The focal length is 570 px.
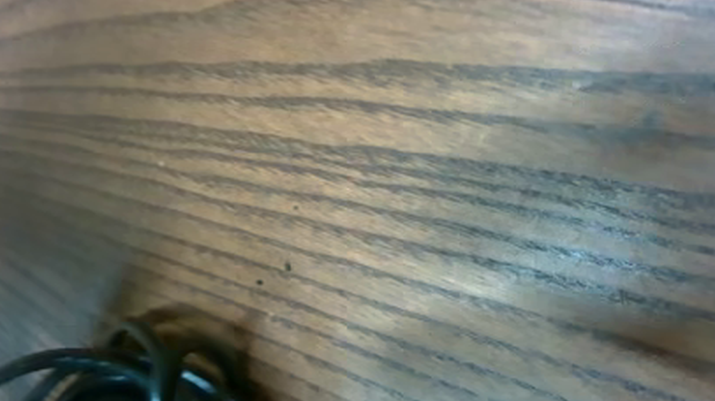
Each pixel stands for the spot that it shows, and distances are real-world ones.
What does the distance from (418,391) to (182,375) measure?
6.8cm

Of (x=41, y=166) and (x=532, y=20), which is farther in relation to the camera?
(x=41, y=166)

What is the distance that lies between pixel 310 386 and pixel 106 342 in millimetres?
80

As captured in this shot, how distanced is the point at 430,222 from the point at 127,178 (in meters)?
0.105

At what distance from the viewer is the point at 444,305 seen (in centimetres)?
13.2

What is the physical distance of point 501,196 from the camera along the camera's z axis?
0.416 ft

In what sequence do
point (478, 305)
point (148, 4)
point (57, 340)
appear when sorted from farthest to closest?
point (57, 340) → point (148, 4) → point (478, 305)

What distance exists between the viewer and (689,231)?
0.109 meters

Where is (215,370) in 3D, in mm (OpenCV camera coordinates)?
(-42, 51, 166)

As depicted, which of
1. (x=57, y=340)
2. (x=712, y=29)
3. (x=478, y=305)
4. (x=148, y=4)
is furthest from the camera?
(x=57, y=340)

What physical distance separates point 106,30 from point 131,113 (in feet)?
0.098

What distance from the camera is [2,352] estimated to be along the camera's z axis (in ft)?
0.724

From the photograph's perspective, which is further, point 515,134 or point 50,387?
point 50,387

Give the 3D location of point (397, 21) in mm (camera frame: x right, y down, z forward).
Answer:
(9, -42, 139)

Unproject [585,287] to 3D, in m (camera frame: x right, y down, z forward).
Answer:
(0.047, 0.018, 0.118)

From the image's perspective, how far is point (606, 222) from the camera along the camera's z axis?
11.6cm

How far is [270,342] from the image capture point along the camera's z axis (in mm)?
156

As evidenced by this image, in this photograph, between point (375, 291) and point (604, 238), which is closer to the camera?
point (604, 238)

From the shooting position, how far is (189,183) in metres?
0.171

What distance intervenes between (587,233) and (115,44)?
0.154 m

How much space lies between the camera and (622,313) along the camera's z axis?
0.376 feet

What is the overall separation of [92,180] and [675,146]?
0.172 m

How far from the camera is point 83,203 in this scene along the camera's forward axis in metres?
0.195
